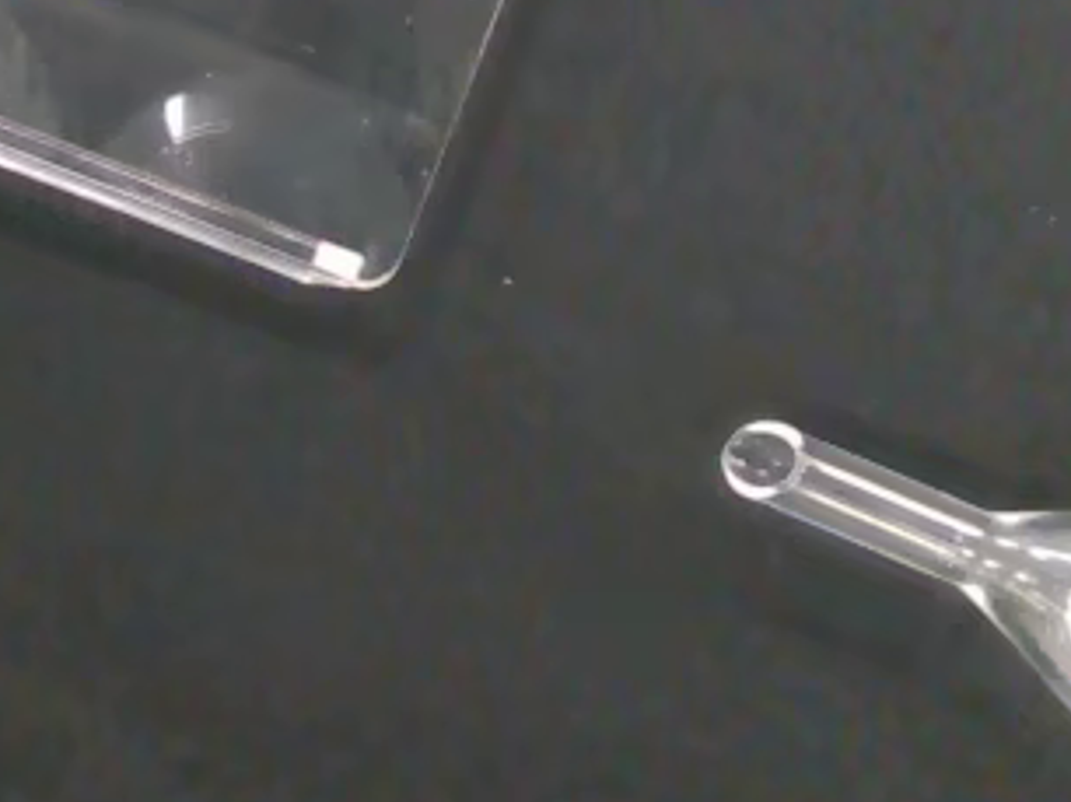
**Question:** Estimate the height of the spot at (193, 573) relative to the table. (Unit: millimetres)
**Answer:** about 0 mm

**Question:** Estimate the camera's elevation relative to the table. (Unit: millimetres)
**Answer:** about 305 mm

